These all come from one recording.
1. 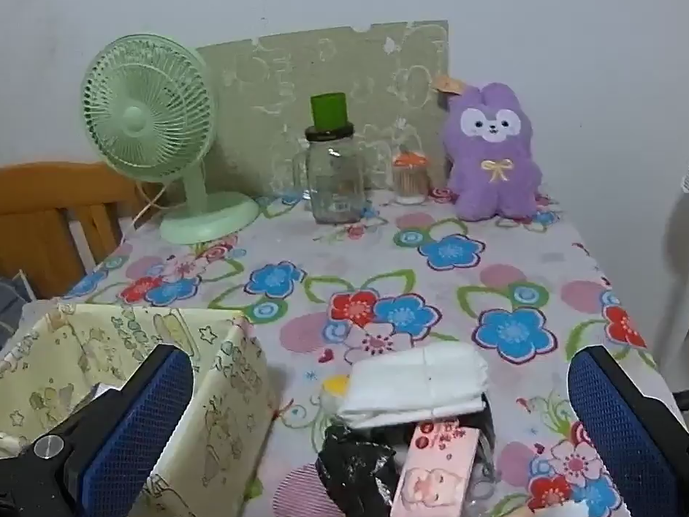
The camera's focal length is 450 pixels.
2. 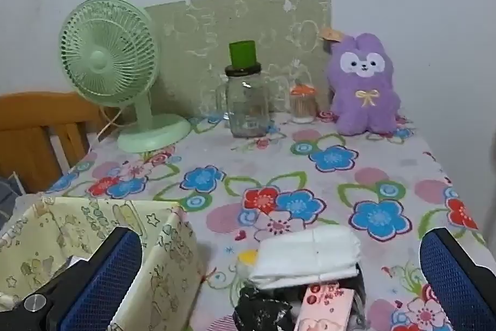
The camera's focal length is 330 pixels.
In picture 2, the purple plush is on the right.
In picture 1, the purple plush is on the right.
